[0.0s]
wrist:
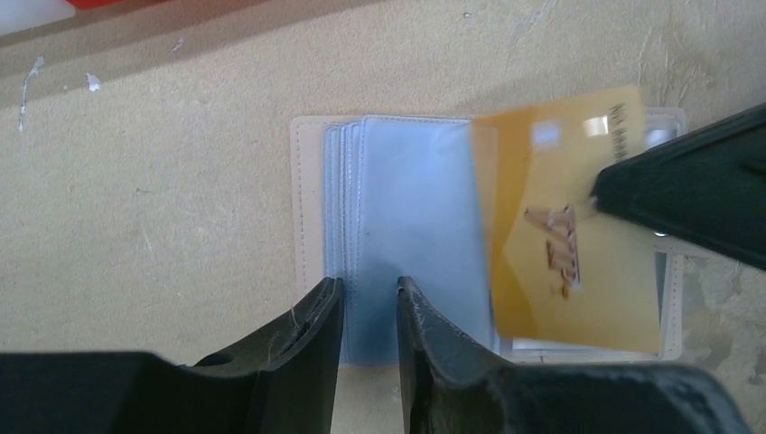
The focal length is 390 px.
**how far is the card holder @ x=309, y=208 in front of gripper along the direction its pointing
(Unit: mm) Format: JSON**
{"answer_mm": 30}

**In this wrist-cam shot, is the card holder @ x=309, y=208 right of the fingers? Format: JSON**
{"answer": false}

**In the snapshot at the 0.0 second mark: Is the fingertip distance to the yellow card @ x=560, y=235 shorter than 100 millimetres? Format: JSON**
{"answer": true}

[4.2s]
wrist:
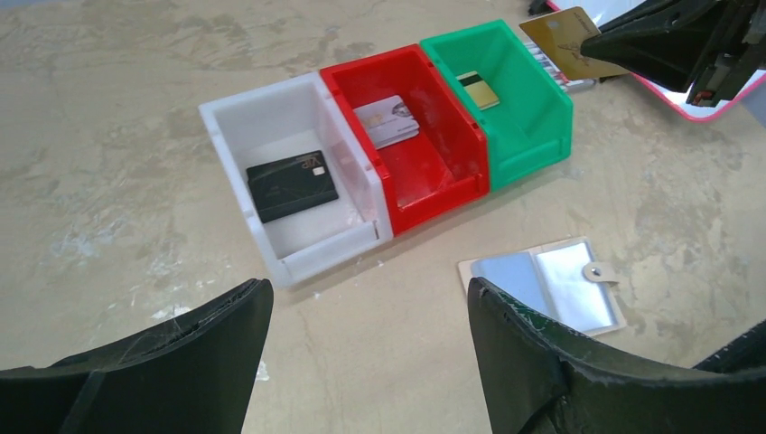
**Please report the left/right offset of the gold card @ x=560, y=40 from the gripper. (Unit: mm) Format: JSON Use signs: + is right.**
{"right_mm": 148}

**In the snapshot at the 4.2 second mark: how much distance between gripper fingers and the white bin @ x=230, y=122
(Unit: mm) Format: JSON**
{"answer_mm": 296}

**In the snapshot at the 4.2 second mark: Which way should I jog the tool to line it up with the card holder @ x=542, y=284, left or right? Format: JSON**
{"answer": "right"}

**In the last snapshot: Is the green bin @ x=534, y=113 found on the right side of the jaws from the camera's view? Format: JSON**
{"answer": true}

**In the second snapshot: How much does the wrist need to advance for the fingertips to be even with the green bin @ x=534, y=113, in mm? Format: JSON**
{"answer_mm": 328}

